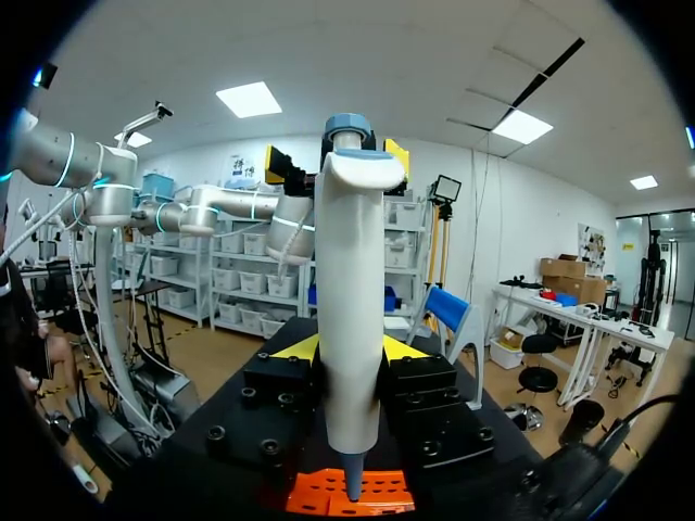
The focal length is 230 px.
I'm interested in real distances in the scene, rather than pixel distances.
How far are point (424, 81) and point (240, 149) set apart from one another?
2600mm

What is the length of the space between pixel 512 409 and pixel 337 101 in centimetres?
323.8

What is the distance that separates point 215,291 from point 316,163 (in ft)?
6.579

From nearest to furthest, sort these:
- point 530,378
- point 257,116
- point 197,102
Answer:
point 530,378 → point 197,102 → point 257,116

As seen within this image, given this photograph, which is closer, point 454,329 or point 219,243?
point 454,329

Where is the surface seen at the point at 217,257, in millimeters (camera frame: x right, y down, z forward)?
(-1812, 50, 2712)

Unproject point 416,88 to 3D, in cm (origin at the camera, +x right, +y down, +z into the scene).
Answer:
(59.2, -152.8, 165.0)

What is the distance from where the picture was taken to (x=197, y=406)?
2.935 feet

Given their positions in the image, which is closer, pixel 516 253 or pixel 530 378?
pixel 530 378

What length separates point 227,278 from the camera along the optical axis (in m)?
2.277

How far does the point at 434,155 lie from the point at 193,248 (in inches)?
129.58

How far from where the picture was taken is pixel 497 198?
8.737 feet

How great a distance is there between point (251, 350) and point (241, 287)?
703 millimetres

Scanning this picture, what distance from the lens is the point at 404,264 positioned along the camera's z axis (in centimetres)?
215.4

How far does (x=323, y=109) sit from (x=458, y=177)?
1.899m

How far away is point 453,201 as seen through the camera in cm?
200.6

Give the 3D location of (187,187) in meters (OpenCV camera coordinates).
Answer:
(-2.271, -0.920, 2.460)

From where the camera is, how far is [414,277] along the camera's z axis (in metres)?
2.631

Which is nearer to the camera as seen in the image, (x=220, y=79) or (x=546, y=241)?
(x=220, y=79)

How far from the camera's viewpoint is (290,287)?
7.591 feet

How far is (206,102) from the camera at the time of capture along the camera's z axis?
175.8 centimetres

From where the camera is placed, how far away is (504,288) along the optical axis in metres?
2.233

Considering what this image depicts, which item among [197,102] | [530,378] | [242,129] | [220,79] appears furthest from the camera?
[242,129]
